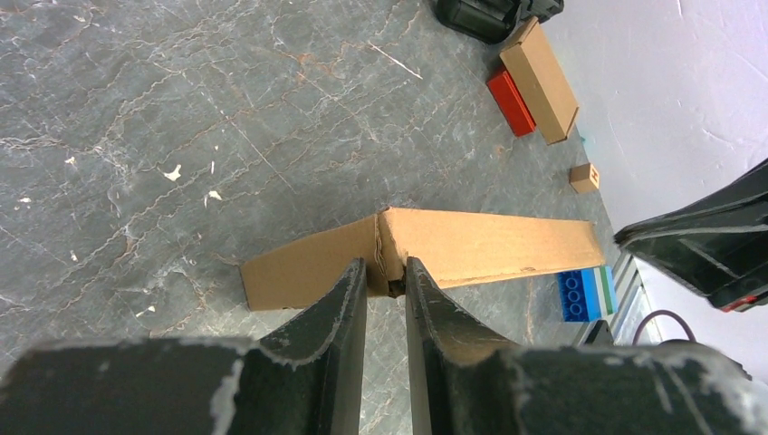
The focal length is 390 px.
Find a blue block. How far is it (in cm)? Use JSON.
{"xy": [588, 305], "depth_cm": 47.5}
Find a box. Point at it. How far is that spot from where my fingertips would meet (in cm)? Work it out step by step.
Where the fingertips would meet: pixel (385, 267), depth ≈ 14.9 cm
Box: pixel (475, 248), depth ≈ 17.7 cm
Forward = object depth - fingertip depth = 17.7 - 14.9 = 2.8 cm
Right of the fingertips ≈ 4.1 cm
Down from the fingertips ≈ -0.5 cm
Straight-line distance = sqrt(forward^2 + right^2 + down^2) = sqrt(2.8^2 + 4.1^2 + (-0.5)^2) = 5.0 cm
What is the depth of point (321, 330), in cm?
8.2
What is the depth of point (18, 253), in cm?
17.5
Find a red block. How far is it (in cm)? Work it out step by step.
Position in the image: (504, 92)
Opposite edges: (495, 74), (527, 133)
Size in pixels = sqrt((527 - 495)^2 + (133 - 74)^2) = 67 px
Actual size ≈ 8.2 cm
Depth = focal length * actual size / size in pixels = 390 * 8.2 / 67 = 47.7 cm
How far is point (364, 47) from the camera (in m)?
0.343
